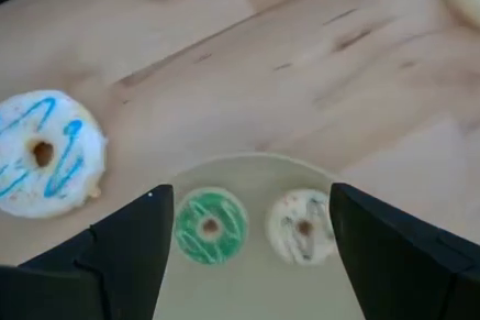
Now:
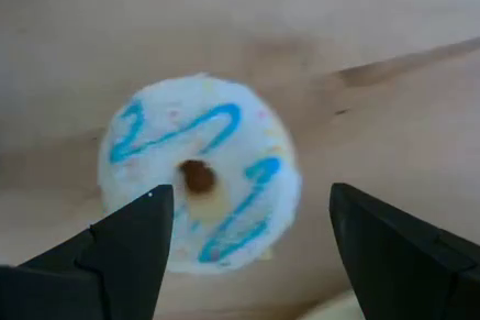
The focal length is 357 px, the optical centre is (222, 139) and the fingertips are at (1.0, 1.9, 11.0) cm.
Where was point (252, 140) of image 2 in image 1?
[64, 112]
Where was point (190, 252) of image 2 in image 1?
[38, 192]
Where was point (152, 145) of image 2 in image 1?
[6, 130]
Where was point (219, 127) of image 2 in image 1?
[44, 109]
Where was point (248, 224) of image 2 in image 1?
[71, 162]
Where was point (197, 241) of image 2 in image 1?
[41, 184]
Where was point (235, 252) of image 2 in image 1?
[66, 184]
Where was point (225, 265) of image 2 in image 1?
[64, 197]
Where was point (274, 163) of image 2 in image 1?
[78, 123]
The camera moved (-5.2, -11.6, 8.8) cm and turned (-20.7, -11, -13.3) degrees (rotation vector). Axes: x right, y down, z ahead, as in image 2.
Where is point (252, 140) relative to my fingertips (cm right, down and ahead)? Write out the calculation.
Same point in image 1: (64, 112)
Lens distortion: small
With the camera's turn undone = (64, 112) rotated by (20.7, 11, 13.3) degrees = (154, -52)
Disparity in y = -52 - 140 = -192 px
Pixels from centre = -52 - 139 = -191 px
Depth = (focal length * move down - pixels from centre * move ahead) / disparity = (357 * (-11.6) - (-191) * 8.8) / (-192) = (-4141.2 - (-1680.8)) / (-192) = -2460.4 / (-192) = 12.8 cm
Right of the camera = (x - centre x) * depth / focal length = (252 - 222) * 12.8 / 357 = 1.1 cm
Down from the camera = (y - centre y) * depth / focal length = (140 - 139) * 12.8 / 357 = 0.0 cm
Offset = (right, down, depth) - fingertips = (1.1, 0.0, 12.8) - (1.0, 1.9, 11.0) = (0.1, -1.9, 1.8) cm
Between the fingers? no
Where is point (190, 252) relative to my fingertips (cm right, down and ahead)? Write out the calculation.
Same point in image 1: (38, 192)
Lens distortion: small
With the camera's turn undone = (38, 192) rotated by (20.7, 11, 13.3) degrees = (122, 29)
Disparity in y = 29 - 252 = -223 px
Pixels from centre = 29 - 139 = -110 px
Depth = (focal length * move down - pixels from centre * move ahead) / disparity = (357 * (-11.6) - (-110) * 8.8) / (-223) = (-4141.2 - (-968)) / (-223) = -3173.2 / (-223) = 14.2 cm
Right of the camera = (x - centre x) * depth / focal length = (190 - 222) * 14.2 / 357 = -1.3 cm
Down from the camera = (y - centre y) * depth / focal length = (252 - 139) * 14.2 / 357 = 4.5 cm
Offset = (right, down, depth) - fingertips = (-1.3, 4.5, 14.2) - (1.0, 1.9, 11.0) = (-2.3, 2.6, 3.2) cm
Between the fingers? no
